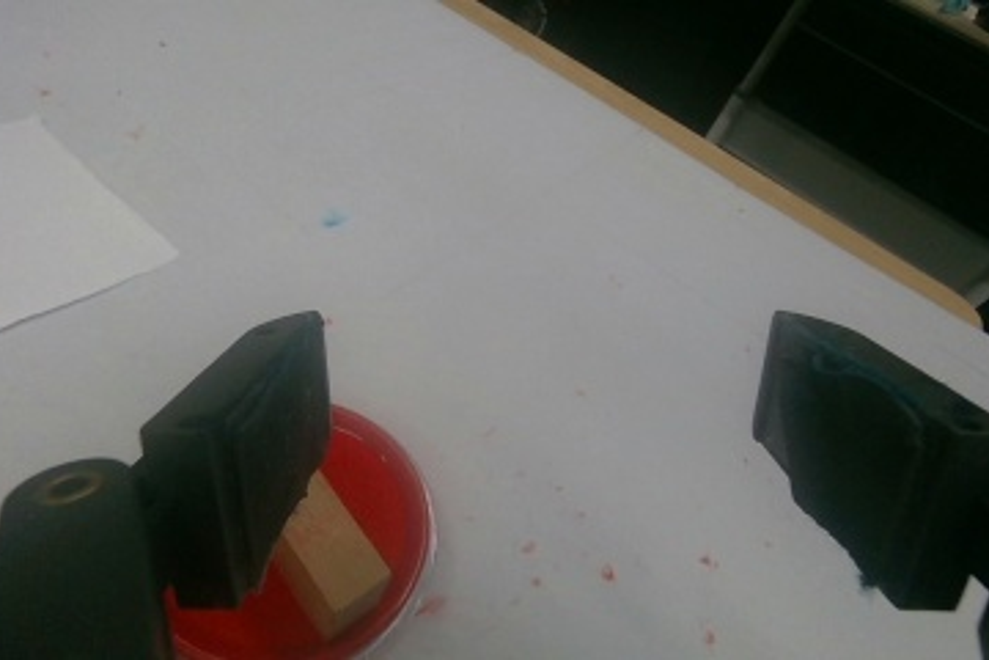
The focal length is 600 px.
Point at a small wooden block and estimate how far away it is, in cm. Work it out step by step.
Pixel: (333, 559)
Endpoints: (289, 580), (360, 529)
Size in pixels = sqrt((360 - 289)^2 + (580 - 529)^2) = 87 px
Actual size: about 2.1 cm
Depth = focal length * actual size / size in pixels = 600 * 2.1 / 87 = 14.5 cm
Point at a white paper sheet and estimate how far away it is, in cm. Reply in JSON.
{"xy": [12, 235], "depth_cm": 20.7}
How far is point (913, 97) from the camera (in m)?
1.320
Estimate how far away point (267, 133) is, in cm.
29.3
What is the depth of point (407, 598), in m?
0.152
